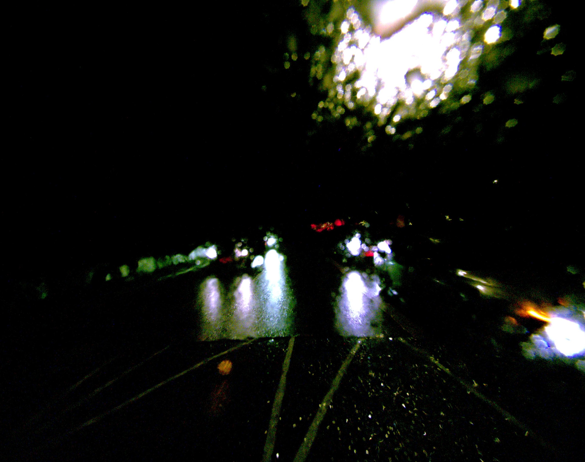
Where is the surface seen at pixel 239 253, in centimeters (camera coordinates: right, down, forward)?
(-224, 84, 850)

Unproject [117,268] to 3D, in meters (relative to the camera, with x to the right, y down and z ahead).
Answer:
(-5.79, 1.15, 6.74)

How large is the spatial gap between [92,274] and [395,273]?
26.5 ft

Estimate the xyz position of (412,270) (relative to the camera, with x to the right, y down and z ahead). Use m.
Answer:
(2.17, 0.69, 3.77)

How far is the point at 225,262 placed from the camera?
27.1 ft

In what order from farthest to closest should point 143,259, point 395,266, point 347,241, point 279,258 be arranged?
point 279,258
point 347,241
point 143,259
point 395,266

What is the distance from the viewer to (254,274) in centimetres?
847

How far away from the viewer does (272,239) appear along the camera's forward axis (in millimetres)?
19862

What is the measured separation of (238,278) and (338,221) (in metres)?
25.3

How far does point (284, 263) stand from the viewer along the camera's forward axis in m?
11.0

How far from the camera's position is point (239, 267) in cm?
837

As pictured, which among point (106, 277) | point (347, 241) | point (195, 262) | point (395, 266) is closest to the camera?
point (395, 266)

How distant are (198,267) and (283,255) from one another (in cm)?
608

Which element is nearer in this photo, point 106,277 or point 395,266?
point 395,266

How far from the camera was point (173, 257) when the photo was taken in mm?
9725

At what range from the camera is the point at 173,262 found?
9.60 m

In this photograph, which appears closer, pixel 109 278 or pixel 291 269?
pixel 109 278

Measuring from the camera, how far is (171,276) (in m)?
7.88

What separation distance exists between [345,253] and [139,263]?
8.09 metres

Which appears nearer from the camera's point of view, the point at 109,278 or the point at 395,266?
the point at 395,266

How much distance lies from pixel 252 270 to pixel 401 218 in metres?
27.8

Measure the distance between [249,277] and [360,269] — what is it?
4.59m

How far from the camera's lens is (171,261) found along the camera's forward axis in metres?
9.47
